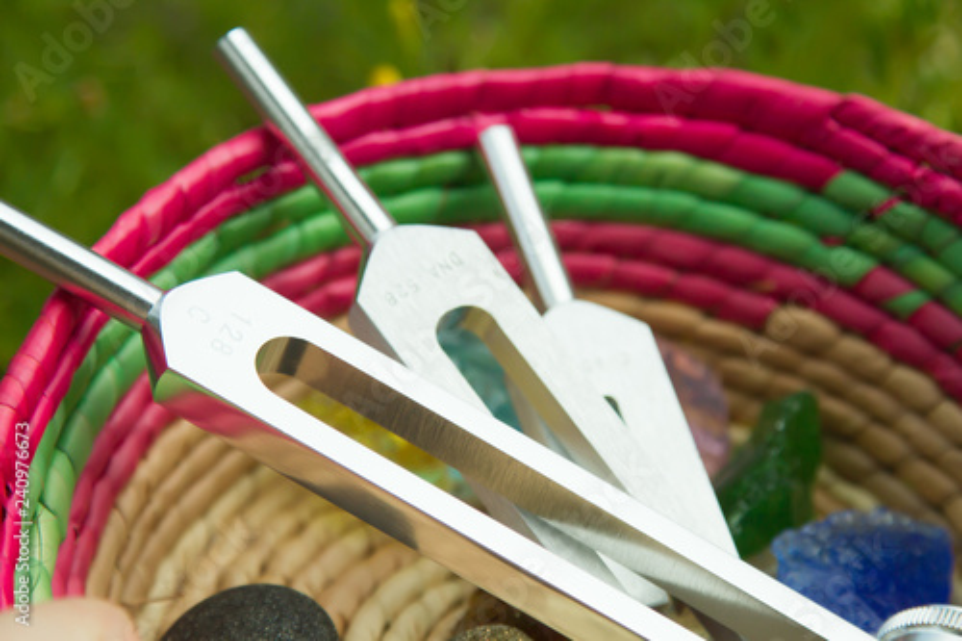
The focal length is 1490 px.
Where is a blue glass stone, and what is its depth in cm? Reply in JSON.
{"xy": [866, 564], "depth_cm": 30.3}
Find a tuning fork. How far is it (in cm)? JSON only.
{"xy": [487, 307], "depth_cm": 29.0}
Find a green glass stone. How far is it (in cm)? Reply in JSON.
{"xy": [772, 474], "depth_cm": 32.0}
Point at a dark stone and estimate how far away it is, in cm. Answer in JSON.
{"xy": [254, 616], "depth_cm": 27.2}
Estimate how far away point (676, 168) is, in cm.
34.4
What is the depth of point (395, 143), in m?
0.33
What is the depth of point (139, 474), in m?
0.30
